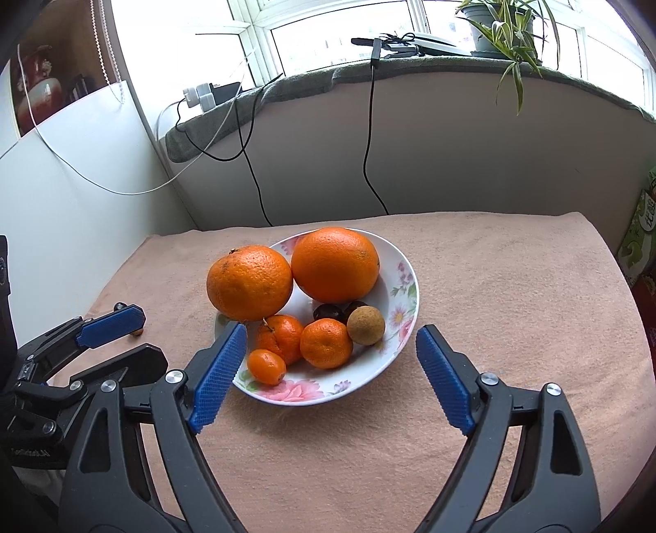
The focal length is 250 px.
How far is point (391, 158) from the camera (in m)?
0.377
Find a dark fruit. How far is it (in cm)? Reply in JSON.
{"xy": [326, 310], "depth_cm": 19.8}
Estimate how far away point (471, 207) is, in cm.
39.3
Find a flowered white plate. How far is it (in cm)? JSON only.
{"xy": [395, 293], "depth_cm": 19.5}
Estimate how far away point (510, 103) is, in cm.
25.7
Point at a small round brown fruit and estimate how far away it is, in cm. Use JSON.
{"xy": [365, 326], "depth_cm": 15.7}
